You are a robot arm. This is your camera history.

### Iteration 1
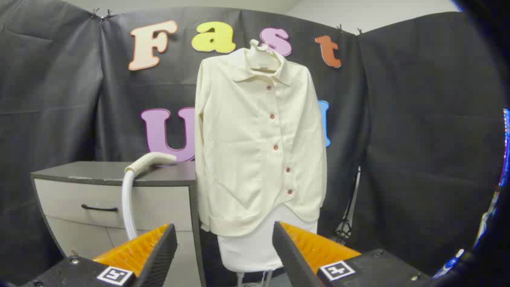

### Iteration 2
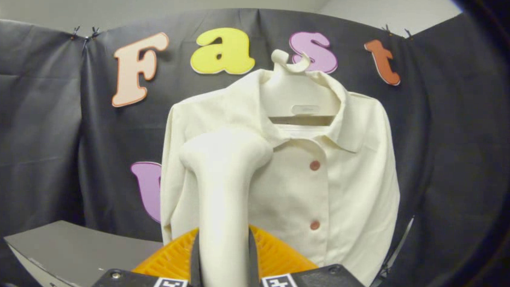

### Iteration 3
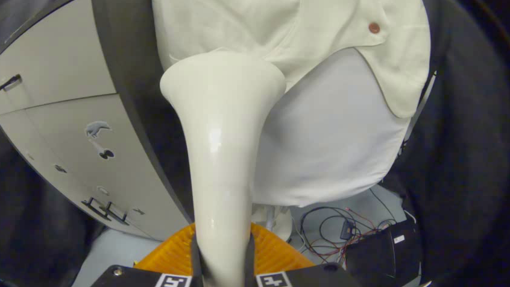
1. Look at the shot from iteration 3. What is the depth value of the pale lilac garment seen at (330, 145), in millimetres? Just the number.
264
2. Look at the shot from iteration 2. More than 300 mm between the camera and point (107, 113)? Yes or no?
yes
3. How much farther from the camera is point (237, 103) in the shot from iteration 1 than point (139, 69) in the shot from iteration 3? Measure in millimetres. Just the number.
364
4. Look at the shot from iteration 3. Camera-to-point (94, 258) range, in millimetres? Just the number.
585
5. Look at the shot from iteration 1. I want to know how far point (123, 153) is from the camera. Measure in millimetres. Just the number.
807
